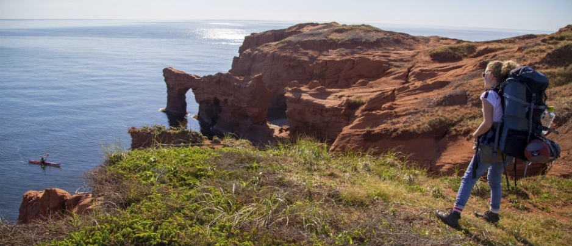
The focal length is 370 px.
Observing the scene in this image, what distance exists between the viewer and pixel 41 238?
3.75 m

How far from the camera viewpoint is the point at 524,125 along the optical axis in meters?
3.83

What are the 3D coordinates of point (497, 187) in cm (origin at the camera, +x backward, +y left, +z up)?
(-429, -247, -76)

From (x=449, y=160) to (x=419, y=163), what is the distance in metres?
0.78

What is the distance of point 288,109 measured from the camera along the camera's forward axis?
21375 millimetres

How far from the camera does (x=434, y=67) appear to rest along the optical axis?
1945 cm

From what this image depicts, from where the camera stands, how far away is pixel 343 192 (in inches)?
192

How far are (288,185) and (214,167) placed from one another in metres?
1.17

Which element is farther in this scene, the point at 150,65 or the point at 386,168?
the point at 150,65

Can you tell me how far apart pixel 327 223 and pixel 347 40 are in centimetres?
3458

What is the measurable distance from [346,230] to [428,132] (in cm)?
734

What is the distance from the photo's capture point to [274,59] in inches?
1510

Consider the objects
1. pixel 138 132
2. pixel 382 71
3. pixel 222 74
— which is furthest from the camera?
pixel 222 74

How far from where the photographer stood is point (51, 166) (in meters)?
20.3

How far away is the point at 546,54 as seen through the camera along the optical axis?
44.4 feet

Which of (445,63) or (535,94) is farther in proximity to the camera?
(445,63)

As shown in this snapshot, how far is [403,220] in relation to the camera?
423 centimetres

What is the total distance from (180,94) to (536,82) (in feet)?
116

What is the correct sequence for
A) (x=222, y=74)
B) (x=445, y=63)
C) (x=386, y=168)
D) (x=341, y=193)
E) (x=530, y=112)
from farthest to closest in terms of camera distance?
(x=222, y=74) → (x=445, y=63) → (x=386, y=168) → (x=341, y=193) → (x=530, y=112)

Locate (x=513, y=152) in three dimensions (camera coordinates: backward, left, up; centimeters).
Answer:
(-383, -237, -31)

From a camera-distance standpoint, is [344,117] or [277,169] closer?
[277,169]

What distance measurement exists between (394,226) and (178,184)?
9.01 ft

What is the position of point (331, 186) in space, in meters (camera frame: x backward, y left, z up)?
(-5.18, -0.64, -0.90)
